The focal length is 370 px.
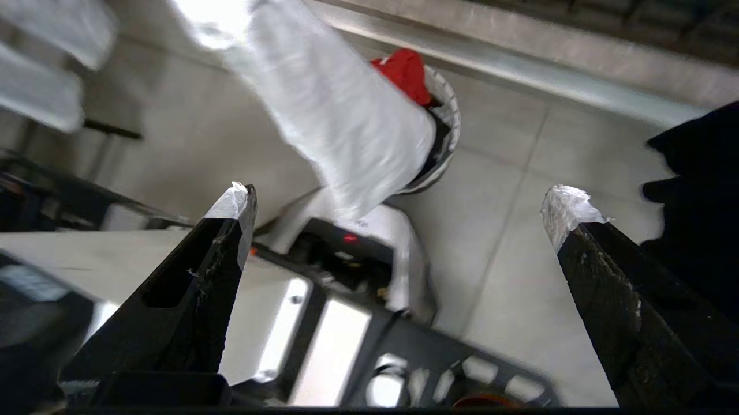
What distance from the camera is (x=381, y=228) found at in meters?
0.93

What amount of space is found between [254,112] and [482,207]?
2.773 feet

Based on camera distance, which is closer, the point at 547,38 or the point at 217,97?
the point at 547,38

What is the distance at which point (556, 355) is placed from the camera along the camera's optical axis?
1.01 meters

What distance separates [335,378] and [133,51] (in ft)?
5.31

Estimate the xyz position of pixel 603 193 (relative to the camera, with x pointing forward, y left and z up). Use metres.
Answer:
(1.006, -0.632, 0.042)

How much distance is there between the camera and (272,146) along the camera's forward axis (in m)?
1.30

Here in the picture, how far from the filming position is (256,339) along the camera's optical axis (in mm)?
398

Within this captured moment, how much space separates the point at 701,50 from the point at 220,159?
1.41 m

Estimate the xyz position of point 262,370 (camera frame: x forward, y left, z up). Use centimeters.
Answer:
(41.5, 12.0, -18.1)

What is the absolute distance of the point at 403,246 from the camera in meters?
0.91

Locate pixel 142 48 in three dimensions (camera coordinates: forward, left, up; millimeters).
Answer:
(1461, 898, 633)

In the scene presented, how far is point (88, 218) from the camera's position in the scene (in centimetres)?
51.0

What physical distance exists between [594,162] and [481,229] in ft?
1.15

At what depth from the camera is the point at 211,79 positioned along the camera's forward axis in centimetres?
137.2

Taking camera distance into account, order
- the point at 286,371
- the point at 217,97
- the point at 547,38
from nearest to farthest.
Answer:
1. the point at 286,371
2. the point at 547,38
3. the point at 217,97

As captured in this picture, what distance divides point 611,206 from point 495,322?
446mm

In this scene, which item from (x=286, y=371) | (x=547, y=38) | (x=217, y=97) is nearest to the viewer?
(x=286, y=371)

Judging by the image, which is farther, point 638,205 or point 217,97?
point 217,97

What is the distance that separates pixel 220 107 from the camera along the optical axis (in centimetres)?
135.8

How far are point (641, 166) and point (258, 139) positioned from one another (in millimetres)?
1170

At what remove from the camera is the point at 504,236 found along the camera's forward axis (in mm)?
1061

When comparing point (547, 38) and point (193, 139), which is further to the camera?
point (193, 139)
